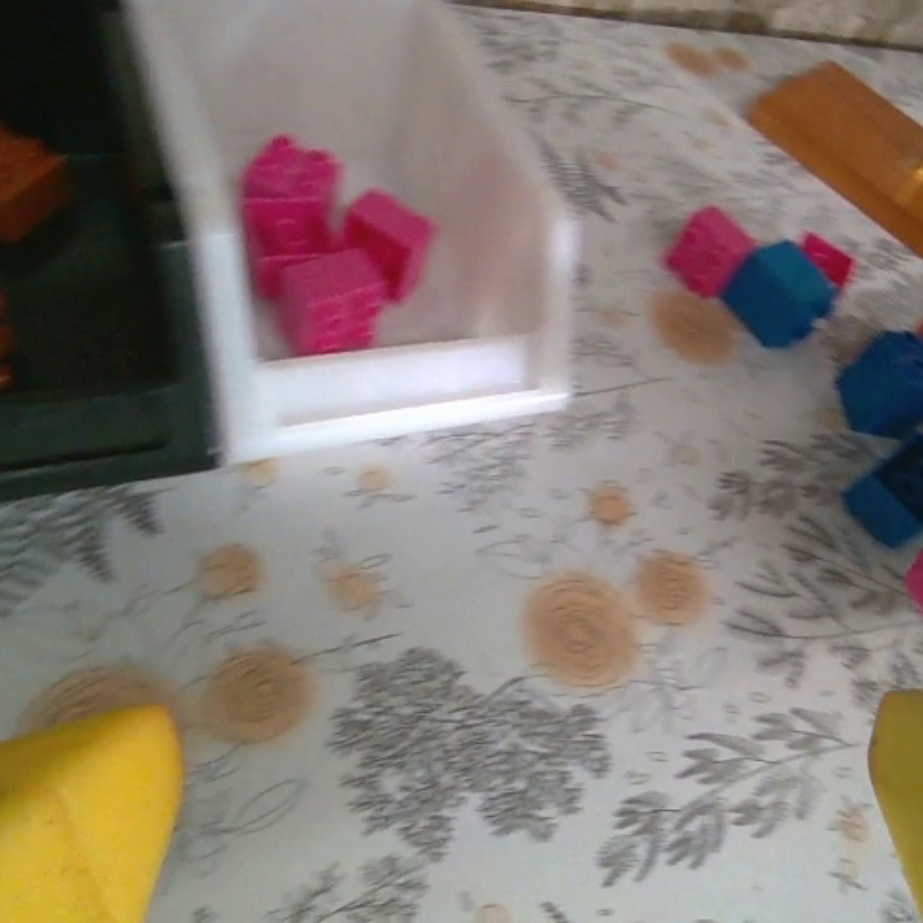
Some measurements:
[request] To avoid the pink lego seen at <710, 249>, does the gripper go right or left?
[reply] left
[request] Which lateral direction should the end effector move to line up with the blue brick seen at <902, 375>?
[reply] right
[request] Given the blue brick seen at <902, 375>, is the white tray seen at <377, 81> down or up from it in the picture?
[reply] up
